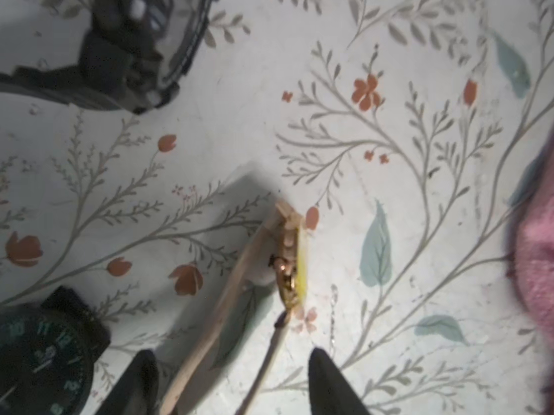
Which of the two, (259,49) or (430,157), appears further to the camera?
(430,157)

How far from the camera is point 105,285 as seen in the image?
0.11 metres

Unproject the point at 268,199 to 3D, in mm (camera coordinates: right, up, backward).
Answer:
(-4, 3, -128)

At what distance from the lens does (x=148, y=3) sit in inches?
2.43

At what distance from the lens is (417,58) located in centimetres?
14.2

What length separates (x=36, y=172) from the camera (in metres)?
0.10

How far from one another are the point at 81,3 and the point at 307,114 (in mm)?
88

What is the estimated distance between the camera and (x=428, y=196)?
0.495 ft

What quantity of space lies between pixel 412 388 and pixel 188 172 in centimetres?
12.8

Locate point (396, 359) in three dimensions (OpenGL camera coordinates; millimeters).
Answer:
(48, -59, -155)

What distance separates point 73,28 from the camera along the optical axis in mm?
99

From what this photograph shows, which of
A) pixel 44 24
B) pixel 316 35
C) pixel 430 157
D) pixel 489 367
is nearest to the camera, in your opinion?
pixel 44 24

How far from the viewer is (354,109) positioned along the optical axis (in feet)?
0.45

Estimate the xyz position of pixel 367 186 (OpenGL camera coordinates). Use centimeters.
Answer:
(3.5, 0.8, -14.1)

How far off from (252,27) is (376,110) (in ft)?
0.19

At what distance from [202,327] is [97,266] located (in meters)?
0.04

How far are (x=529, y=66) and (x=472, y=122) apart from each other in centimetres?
3.7

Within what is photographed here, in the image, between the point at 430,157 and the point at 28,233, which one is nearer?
the point at 28,233

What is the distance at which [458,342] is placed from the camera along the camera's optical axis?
0.16 m

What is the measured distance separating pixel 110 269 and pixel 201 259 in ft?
0.11

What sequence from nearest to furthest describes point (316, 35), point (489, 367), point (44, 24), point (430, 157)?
point (44, 24) < point (316, 35) < point (430, 157) < point (489, 367)

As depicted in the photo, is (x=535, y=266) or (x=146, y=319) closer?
(x=146, y=319)

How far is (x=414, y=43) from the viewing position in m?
0.14
